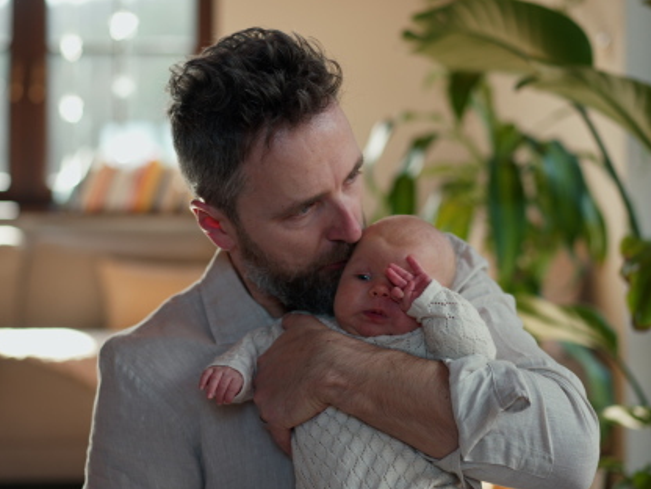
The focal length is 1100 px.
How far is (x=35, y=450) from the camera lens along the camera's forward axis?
13.4 feet

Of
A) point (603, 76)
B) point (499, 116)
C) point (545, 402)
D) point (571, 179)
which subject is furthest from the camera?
point (499, 116)

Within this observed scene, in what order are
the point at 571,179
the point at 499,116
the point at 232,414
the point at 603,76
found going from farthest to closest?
1. the point at 499,116
2. the point at 571,179
3. the point at 603,76
4. the point at 232,414

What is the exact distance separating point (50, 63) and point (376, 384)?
5060mm

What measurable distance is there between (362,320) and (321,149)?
237 mm

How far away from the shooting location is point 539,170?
367cm

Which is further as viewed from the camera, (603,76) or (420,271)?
(603,76)

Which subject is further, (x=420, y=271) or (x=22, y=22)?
(x=22, y=22)

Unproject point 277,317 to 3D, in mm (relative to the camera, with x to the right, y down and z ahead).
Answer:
(-71, 109, 1642)

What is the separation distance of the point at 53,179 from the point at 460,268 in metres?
4.84

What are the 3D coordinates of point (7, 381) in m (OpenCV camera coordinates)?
(-1.19, 0.51, 4.10)

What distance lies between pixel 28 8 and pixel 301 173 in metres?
4.89

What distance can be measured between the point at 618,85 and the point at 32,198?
4417 mm

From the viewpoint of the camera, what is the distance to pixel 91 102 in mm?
6049

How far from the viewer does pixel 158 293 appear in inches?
180

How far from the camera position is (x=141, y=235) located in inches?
193

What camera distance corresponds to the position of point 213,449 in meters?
1.50

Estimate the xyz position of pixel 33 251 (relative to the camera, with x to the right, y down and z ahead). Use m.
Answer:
(-1.29, 0.03, 4.85)

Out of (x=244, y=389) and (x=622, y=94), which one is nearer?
(x=244, y=389)

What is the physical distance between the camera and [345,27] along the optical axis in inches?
238

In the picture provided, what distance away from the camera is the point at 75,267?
15.9 feet

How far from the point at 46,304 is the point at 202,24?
1.98 meters

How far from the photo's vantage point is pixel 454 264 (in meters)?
1.53
